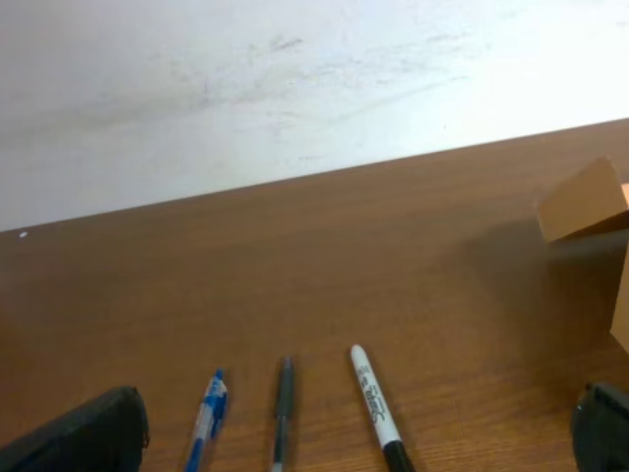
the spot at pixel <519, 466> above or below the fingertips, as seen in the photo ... below
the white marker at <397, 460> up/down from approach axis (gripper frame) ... down: 14.5 cm
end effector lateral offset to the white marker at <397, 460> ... right: 2.0 cm
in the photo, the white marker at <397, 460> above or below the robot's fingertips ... below
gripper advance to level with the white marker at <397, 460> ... 10.3 cm
